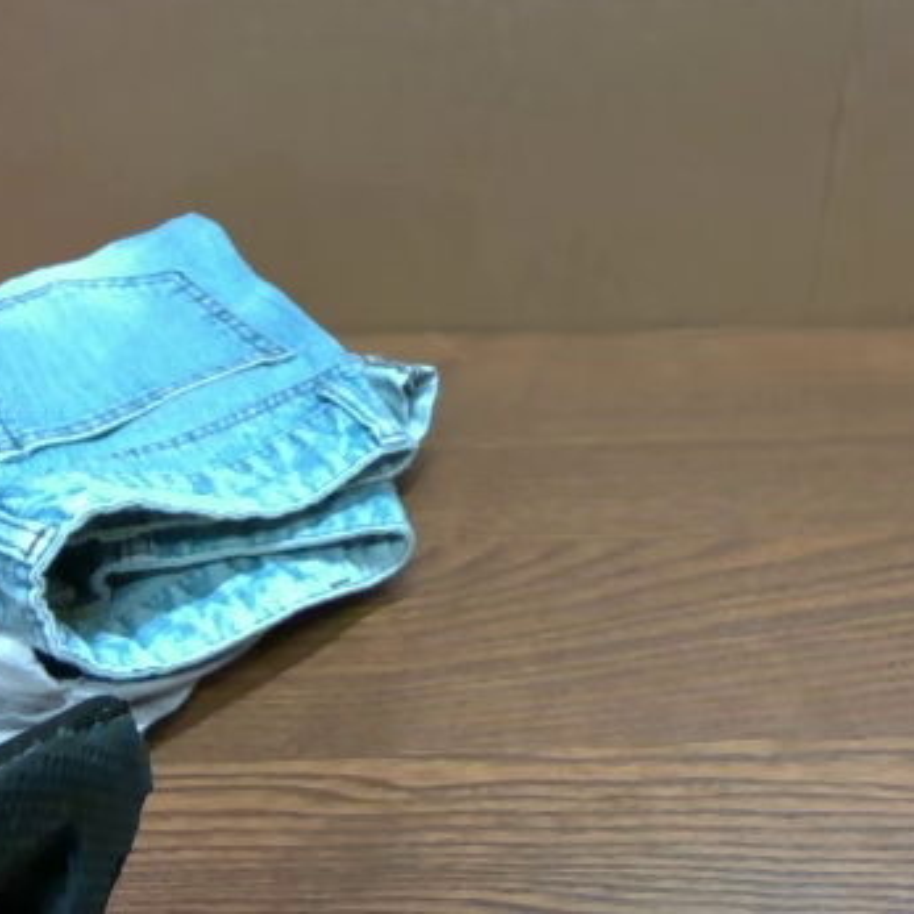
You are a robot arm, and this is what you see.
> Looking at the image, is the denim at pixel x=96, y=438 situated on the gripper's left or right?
My answer: left.
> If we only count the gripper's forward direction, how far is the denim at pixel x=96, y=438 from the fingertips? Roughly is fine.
Something like 25 cm.
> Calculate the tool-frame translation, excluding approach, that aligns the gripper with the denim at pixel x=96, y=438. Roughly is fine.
The gripper should go 19 cm left and 8 cm down.
